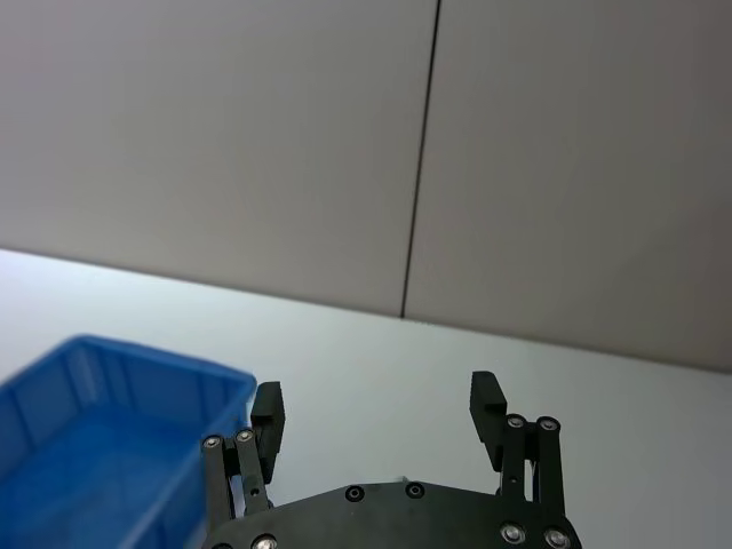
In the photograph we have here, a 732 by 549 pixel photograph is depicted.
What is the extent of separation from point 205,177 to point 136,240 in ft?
0.53

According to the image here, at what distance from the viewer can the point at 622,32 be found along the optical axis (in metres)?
0.41

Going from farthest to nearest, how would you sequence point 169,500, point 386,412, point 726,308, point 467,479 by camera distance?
1. point 726,308
2. point 386,412
3. point 467,479
4. point 169,500

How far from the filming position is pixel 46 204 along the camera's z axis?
65.6cm

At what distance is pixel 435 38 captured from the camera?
453mm

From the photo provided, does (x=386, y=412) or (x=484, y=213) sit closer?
(x=386, y=412)

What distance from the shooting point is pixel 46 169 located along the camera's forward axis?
63.0cm

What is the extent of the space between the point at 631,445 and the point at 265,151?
50.0 cm

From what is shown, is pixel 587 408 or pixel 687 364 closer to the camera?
pixel 587 408

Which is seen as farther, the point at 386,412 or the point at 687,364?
the point at 687,364

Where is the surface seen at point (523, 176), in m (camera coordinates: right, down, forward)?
(0.174, -0.106, 0.486)

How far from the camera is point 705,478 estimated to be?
38.9 centimetres

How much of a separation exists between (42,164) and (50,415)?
16.32 inches

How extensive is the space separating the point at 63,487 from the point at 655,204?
0.60 meters

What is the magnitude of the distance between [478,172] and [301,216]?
0.22 metres

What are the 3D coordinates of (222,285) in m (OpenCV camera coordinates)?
(-0.200, 0.015, 0.645)

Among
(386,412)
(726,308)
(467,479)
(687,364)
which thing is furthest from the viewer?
(687,364)

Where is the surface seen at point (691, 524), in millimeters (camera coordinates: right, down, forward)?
(257, 195, 350)

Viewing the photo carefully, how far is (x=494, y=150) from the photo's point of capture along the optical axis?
1.579ft

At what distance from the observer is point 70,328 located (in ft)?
1.74

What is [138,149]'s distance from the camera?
0.59 meters

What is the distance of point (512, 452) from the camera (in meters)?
0.14

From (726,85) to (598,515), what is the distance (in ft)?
1.29
